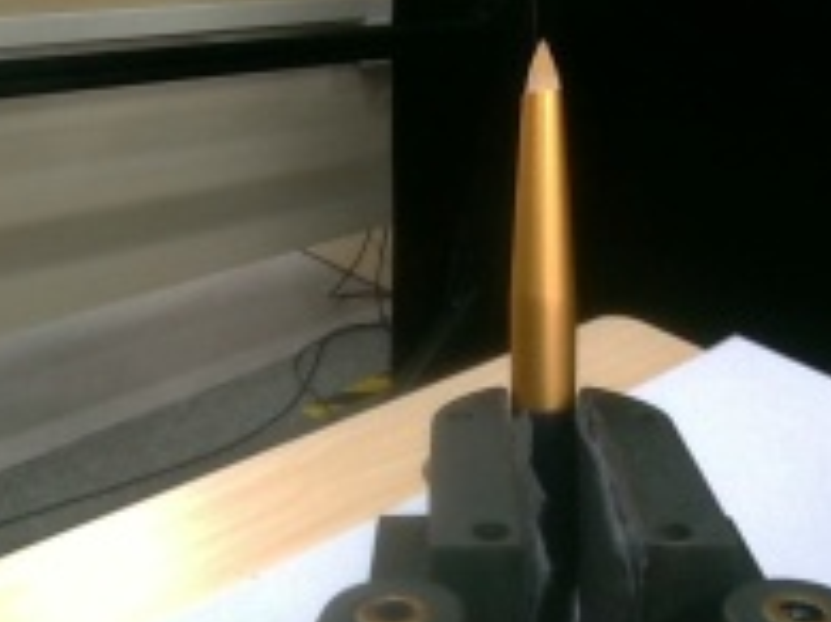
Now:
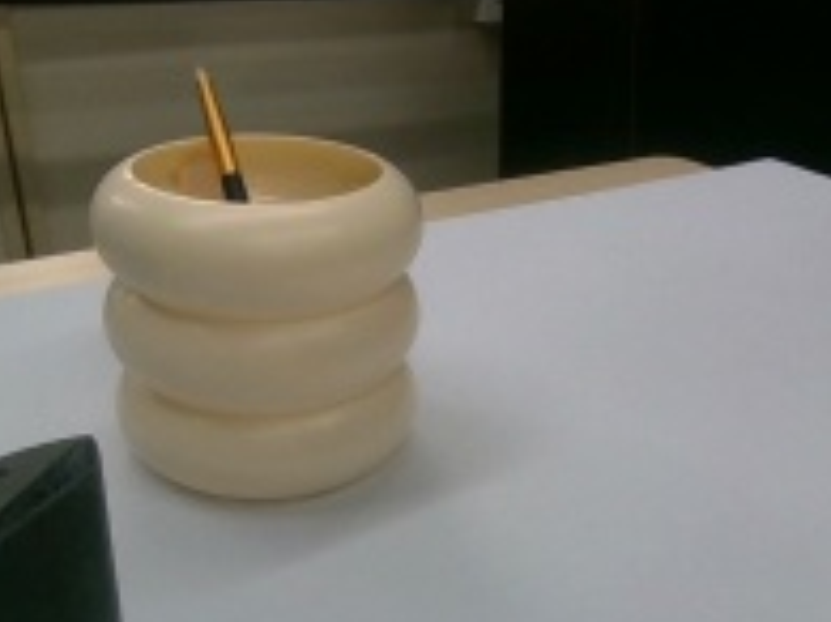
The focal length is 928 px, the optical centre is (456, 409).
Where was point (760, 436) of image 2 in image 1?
out of view
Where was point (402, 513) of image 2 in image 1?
out of view
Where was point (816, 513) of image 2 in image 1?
out of view
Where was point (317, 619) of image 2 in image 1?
out of view
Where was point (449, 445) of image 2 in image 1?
out of view
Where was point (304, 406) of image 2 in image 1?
out of view
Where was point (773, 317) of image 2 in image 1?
out of view
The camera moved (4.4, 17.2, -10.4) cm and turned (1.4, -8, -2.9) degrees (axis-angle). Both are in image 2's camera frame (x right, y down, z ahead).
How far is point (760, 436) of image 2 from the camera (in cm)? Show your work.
Match in image 1: out of view, so can't triangulate
Depth ≈ 35.7 cm
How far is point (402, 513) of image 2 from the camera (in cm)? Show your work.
Match in image 1: out of view, so can't triangulate
Depth ≈ 30.3 cm
